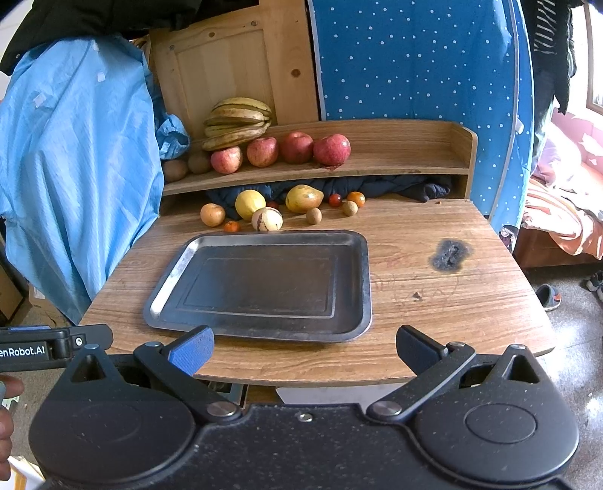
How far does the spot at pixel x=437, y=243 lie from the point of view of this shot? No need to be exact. 407 millimetres.
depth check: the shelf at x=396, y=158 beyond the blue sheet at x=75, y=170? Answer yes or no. Yes.
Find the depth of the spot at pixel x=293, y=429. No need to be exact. 50 millimetres.
